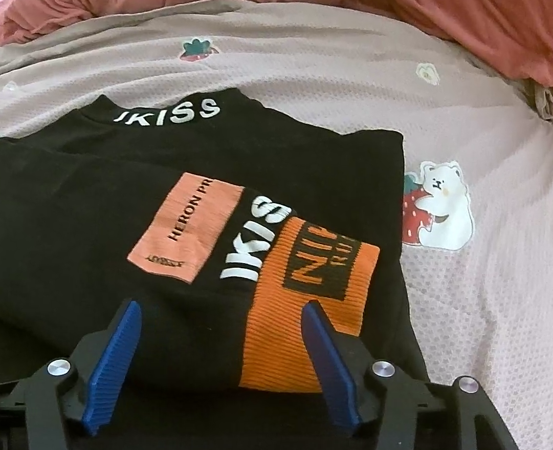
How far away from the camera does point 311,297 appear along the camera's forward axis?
0.140 metres

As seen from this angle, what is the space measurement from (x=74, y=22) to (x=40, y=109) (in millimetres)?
229

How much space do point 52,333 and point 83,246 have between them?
5.5cm

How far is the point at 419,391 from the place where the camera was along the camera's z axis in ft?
0.234

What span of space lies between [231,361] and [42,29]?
58.9 cm

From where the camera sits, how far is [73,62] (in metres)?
0.333

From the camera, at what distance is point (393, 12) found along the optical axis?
39.9cm

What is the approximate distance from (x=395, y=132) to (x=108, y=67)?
0.335m

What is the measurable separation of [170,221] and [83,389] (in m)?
0.119

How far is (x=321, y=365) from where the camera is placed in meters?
0.093

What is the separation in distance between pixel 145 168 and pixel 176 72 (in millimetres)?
146

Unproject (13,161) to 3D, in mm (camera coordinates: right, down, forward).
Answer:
(-214, -55, 188)

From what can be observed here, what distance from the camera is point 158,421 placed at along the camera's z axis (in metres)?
0.106

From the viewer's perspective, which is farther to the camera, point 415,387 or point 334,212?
point 334,212

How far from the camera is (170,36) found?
0.362 m

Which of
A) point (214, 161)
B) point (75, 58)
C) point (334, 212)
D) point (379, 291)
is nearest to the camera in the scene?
point (379, 291)

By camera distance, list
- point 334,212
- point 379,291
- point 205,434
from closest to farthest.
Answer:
point 205,434, point 379,291, point 334,212

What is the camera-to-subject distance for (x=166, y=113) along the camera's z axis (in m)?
0.241

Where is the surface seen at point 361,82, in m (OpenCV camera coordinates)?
(0.093, -0.144, 0.292)

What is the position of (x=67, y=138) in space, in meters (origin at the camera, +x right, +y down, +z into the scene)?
(-0.178, -0.077, 0.221)

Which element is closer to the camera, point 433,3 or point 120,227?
point 120,227

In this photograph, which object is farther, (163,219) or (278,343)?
(163,219)

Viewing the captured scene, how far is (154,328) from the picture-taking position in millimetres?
125
